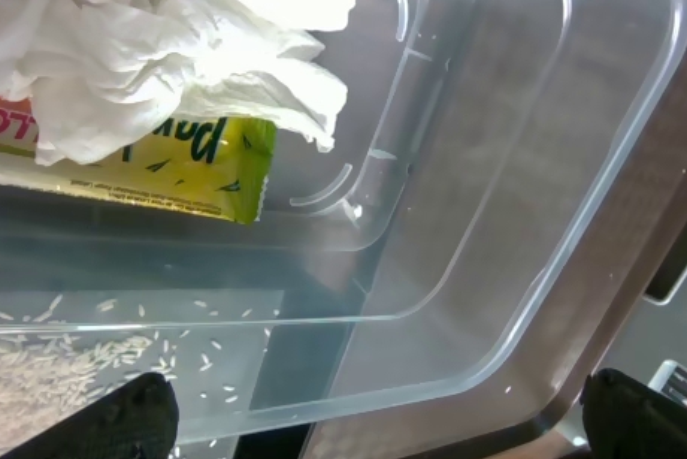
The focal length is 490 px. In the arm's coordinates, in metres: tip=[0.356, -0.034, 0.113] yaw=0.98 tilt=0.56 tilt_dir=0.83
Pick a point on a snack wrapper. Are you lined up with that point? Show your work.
Snack wrapper: pixel (194, 169)
Going straight down, the gripper lands at: (236, 212)
Gap right in the image ~ -0.009 m
Gap up in the image ~ 0.015 m
Image right, in the arm's axes = (cos(yaw), sin(yaw)) = (cos(0.98), sin(0.98)) = (0.557, 0.830)
Image up, in the arm's axes = (-sin(yaw), cos(yaw)) = (-0.830, 0.557)
Move = gap right * image right + gap up * image up = -0.009 * (0.557, 0.830) + 0.015 * (-0.830, 0.557) = (-0.017, 0.001) m
New position = tip + move = (0.356, -0.034) + (-0.017, 0.001) = (0.339, -0.033) m
Distance to move = sqrt((-0.017)**2 + 0.001**2) = 0.017 m
Lined up (within 0.02 m)? 0.017 < 0.02, so yes
